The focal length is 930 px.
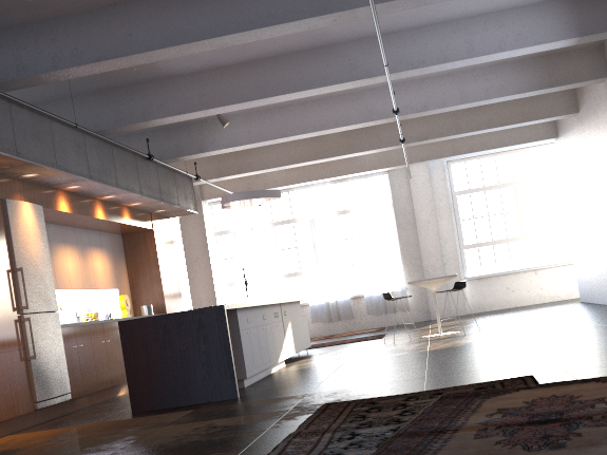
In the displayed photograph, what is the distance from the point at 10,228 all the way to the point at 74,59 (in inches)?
78.0

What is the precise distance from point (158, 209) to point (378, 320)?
9195 mm

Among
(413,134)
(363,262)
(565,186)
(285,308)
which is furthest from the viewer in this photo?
(363,262)

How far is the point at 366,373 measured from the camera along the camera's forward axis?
10042 mm

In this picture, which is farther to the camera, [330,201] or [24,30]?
[330,201]

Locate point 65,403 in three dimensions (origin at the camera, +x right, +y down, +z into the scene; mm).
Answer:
(-2768, 2051, 10693)

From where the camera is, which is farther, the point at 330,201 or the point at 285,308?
the point at 330,201

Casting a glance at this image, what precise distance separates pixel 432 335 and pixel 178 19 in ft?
27.1

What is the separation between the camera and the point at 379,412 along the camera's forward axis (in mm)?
6384

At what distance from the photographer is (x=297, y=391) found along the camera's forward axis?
361 inches

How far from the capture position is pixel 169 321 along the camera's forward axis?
31.2 feet

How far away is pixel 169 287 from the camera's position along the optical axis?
15.6 m

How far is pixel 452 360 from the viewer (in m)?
10.0

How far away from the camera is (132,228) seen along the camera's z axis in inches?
578

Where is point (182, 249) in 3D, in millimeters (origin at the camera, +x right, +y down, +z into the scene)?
(-3083, 567, 23668)

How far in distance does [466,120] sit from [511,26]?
19.1ft

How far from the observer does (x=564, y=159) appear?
19459 mm

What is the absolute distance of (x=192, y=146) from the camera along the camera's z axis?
49.2 feet

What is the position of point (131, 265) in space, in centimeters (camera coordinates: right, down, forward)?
(-283, 63, 1530)

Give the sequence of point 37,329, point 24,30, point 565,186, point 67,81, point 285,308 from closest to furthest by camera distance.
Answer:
point 24,30 < point 37,329 < point 67,81 < point 285,308 < point 565,186

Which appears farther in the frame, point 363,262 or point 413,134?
point 363,262

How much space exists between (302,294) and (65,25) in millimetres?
14667

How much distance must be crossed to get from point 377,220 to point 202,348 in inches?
549
